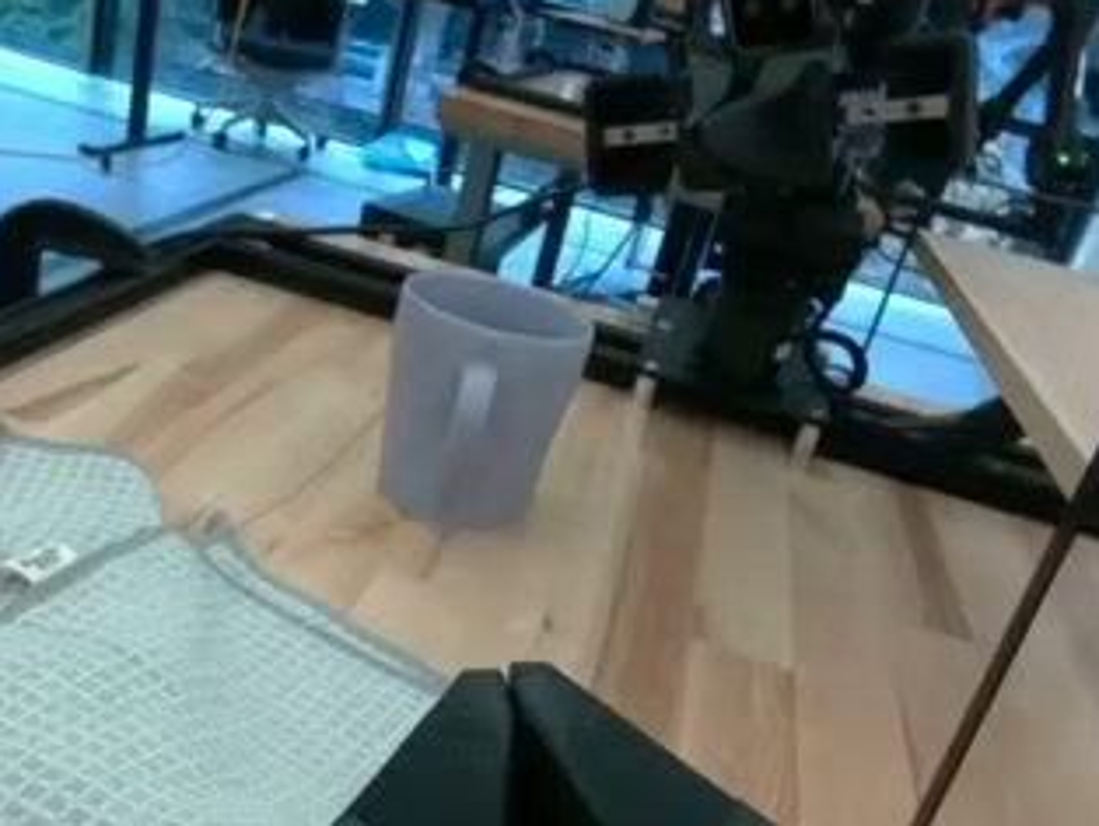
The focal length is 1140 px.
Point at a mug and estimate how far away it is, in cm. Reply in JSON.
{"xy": [491, 337], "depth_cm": 47.1}
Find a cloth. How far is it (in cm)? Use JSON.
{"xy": [124, 722], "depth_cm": 31.9}
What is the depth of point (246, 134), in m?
4.98
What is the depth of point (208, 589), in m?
0.41
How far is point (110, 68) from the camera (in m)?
4.88
